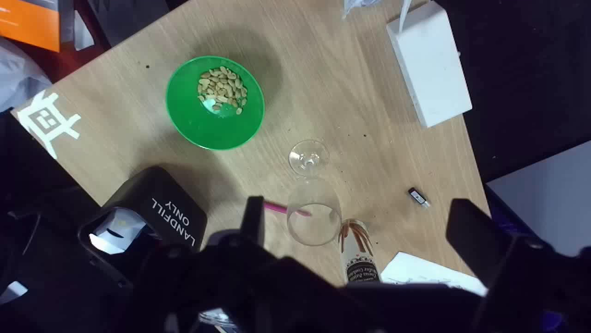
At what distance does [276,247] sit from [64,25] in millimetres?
626

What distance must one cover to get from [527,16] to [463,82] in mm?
1019

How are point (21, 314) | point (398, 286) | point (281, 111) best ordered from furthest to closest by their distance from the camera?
1. point (21, 314)
2. point (281, 111)
3. point (398, 286)

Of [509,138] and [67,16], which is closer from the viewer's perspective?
[67,16]

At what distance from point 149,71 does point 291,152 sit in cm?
28.6

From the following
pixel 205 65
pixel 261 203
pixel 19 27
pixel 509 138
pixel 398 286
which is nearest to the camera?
pixel 398 286

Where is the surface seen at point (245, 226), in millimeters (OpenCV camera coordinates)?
(-19, 22, 129)

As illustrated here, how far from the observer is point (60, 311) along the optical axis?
1.85m

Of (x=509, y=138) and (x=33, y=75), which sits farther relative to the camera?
(x=509, y=138)

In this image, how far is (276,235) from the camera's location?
75.0cm

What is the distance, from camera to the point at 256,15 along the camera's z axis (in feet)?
1.75

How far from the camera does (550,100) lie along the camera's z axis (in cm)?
138.8

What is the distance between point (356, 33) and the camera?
1.805ft

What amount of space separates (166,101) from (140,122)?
4.78 inches

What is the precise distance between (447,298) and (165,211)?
21.86 inches

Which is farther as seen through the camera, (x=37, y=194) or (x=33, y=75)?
(x=37, y=194)

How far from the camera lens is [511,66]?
1324mm

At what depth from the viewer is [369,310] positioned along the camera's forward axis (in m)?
0.08

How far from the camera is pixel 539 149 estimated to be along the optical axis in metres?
1.49

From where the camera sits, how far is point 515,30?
1261mm

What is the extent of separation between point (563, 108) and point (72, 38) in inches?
67.74

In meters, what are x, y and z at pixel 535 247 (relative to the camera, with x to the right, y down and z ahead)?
(0.081, 0.027, 0.114)

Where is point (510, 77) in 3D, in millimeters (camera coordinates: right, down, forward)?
(850, -356, 1344)
